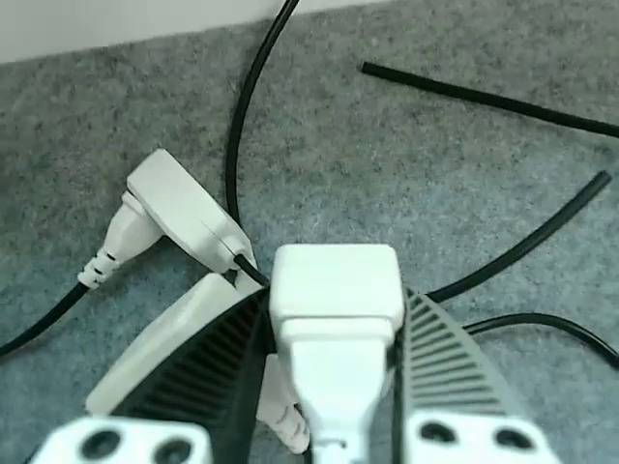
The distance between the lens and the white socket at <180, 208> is 15.6 centimetres.
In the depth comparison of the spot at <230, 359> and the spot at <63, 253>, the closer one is the spot at <230, 359>.
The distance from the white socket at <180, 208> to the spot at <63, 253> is 7.1 centimetres.
